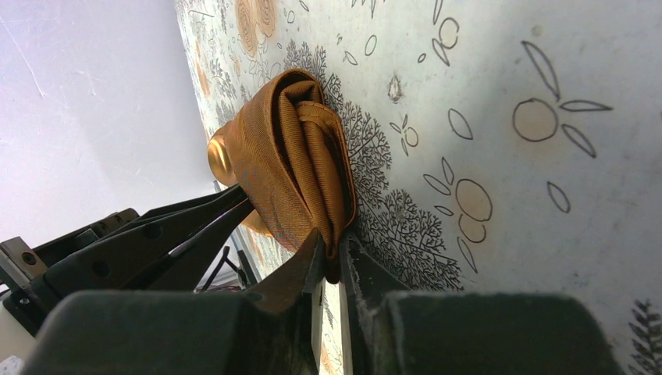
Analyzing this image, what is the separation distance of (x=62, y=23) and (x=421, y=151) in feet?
1.99

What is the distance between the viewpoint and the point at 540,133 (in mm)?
60

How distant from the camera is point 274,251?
325 millimetres

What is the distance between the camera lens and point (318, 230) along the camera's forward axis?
13.0cm

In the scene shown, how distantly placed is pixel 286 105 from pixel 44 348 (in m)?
0.10

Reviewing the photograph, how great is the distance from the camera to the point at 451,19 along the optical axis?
2.75 inches

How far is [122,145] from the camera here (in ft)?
1.94

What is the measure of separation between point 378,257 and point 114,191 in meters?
0.65

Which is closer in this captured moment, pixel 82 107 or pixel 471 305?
pixel 471 305

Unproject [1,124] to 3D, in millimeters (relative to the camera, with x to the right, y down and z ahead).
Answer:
(-496, -100, 499)

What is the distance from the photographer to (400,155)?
0.328 feet

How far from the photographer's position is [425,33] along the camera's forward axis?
0.255 ft

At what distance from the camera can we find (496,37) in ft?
0.20

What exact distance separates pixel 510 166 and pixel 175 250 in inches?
6.50

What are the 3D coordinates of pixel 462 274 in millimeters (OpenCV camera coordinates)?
(34, 22, 90)

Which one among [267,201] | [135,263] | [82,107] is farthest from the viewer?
[82,107]

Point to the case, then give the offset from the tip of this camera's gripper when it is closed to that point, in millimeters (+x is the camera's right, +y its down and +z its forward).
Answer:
[293, 156], offset (-14, -31, -23)
